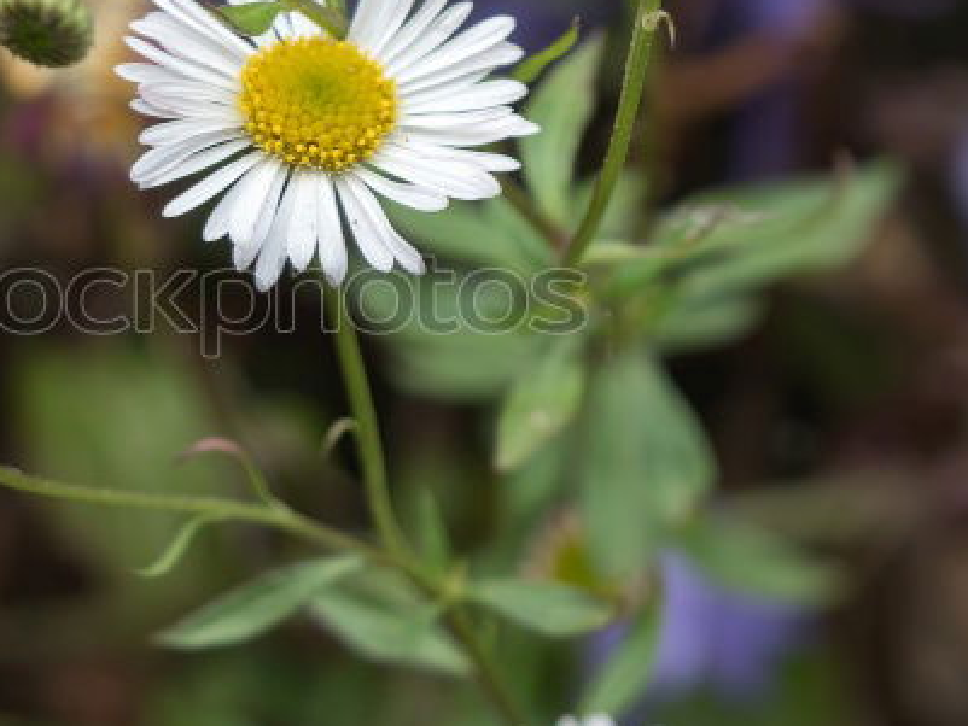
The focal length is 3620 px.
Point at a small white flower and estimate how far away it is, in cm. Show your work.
Location: (324, 114)
Endpoints: (141, 138), (522, 95)
Size in the image = √((522 - 141)² + (138 - 95)²) = 383 px
True size ≈ 1.9 cm
Distance = focal length × true size / size in the image = 3620 × 1.9 / 383 = 18.0 cm
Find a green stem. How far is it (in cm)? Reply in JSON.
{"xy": [49, 483], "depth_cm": 18.1}
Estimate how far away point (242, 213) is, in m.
0.18
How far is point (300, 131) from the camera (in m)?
0.18
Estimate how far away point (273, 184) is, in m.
0.18
